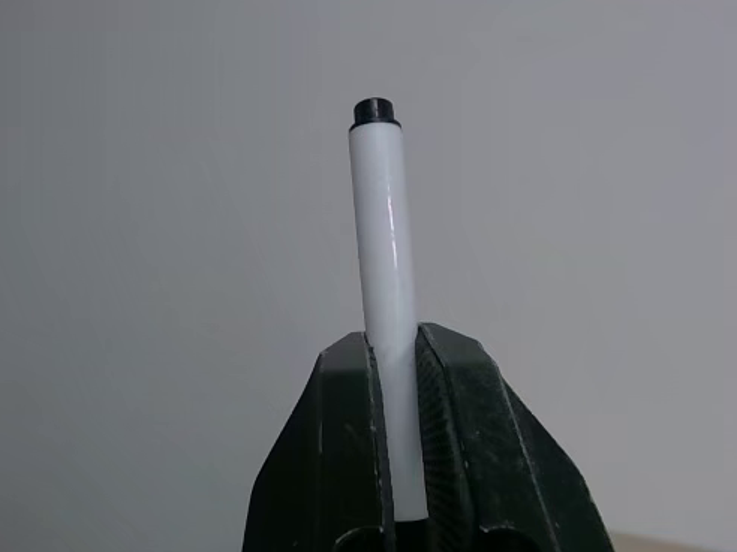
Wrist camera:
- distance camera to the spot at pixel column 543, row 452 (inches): 2.6
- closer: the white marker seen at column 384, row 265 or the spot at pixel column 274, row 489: spot at pixel column 274, row 489
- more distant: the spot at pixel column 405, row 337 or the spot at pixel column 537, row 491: spot at pixel column 405, row 337
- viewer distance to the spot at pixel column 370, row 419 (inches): 2.7
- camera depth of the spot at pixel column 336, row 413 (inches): 2.7
